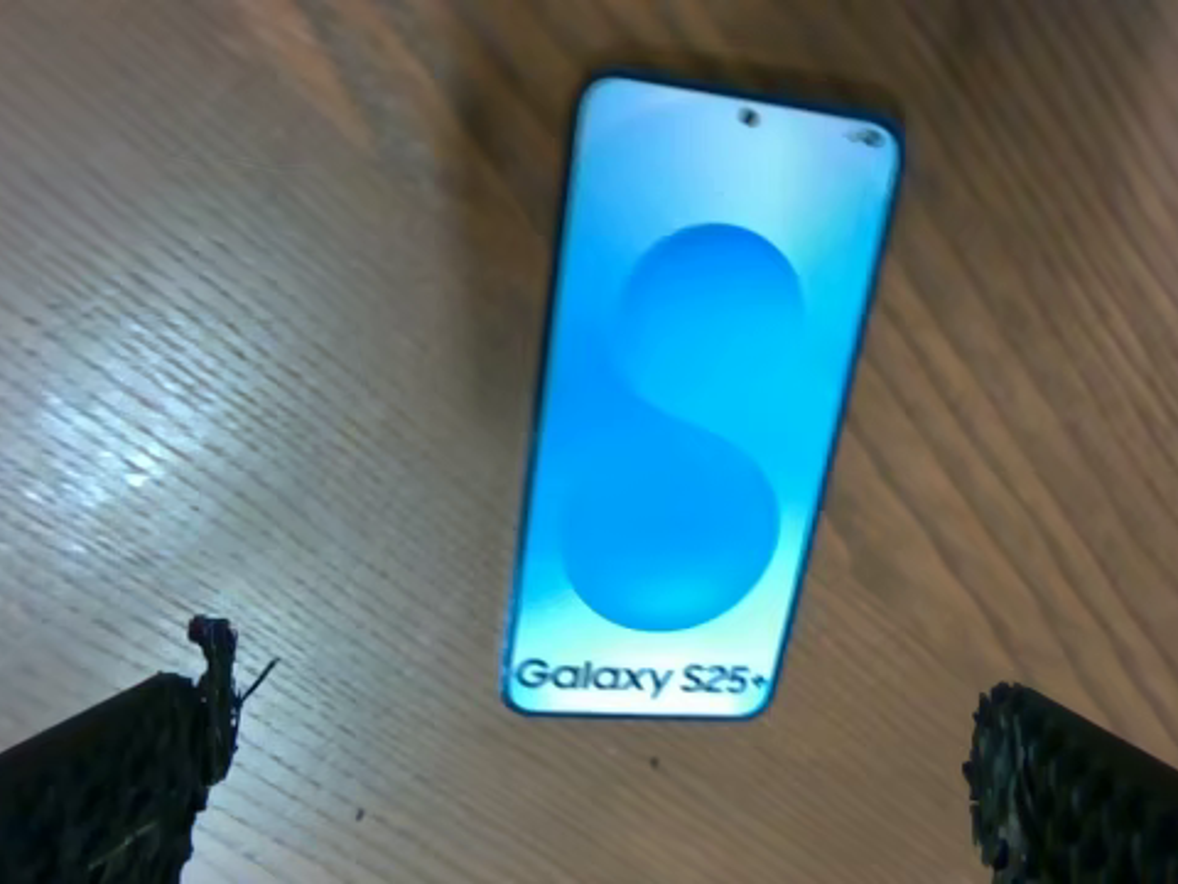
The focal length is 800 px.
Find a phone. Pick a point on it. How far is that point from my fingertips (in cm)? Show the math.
Where the fingertips would meet: at (588, 725), depth ≈ 9.5 cm
Phone: at (730, 195), depth ≈ 17.4 cm
Ahead = object depth - fingertip depth = 17.4 - 9.5 = 7.9 cm
Right of the fingertips ≈ 3.0 cm
Down from the fingertips ≈ -8.8 cm
Distance = √(ahead² + right² + down²) = √(7.9² + 3.0² + (-8.8)²) = 12.2 cm
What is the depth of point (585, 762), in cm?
22.7
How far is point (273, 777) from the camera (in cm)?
21.0
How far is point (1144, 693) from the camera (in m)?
0.259
